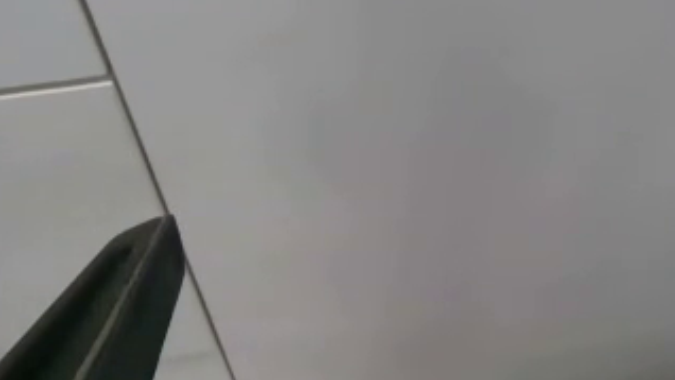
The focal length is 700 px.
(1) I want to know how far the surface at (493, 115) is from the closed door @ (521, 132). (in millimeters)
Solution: That's roughly 21 mm.
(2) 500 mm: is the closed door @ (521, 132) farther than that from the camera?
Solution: no
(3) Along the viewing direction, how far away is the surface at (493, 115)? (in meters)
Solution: Roughly 0.339 m.
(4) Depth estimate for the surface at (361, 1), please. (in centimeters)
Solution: 28.7 cm or so.
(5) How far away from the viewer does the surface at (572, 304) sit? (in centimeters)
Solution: Approximately 47.5 cm.
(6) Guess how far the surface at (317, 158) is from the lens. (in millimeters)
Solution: Close to 342 mm.
